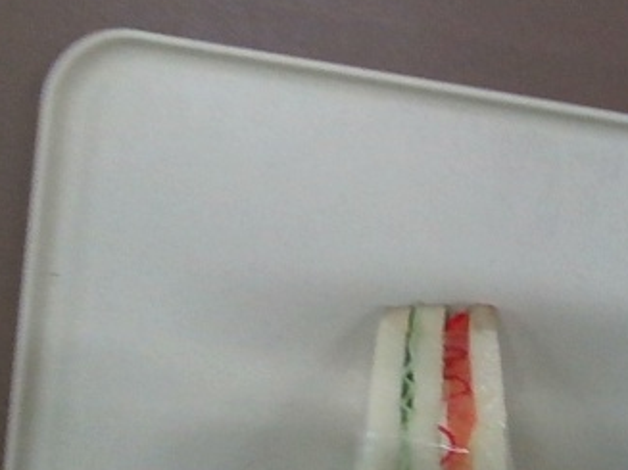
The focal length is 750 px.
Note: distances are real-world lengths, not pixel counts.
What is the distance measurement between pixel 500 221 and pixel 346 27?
0.325ft

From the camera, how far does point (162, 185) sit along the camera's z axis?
0.315 metres

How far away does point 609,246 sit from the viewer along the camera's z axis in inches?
11.53

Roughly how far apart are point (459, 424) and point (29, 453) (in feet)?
0.653

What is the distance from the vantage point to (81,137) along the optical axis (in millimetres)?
317

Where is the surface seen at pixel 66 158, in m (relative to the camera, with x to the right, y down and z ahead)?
(-0.101, -0.031, 0.318)

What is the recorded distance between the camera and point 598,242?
0.963ft

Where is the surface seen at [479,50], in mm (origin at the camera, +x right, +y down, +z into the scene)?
(66, -73, 293)

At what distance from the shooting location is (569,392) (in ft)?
0.989

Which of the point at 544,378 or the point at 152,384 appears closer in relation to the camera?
the point at 544,378

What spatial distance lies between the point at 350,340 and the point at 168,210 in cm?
9.3

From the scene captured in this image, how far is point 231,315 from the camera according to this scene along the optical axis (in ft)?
1.040

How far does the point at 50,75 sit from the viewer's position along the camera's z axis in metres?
0.311

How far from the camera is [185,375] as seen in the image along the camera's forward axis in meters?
0.322

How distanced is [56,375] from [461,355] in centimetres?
17.8

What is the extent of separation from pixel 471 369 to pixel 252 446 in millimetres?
116

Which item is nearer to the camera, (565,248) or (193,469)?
(565,248)

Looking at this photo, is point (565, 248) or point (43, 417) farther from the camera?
point (43, 417)

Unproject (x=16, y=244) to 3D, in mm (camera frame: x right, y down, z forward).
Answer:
(-125, 4, 327)

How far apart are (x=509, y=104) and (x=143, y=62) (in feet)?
0.487

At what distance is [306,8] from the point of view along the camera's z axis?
0.985 ft
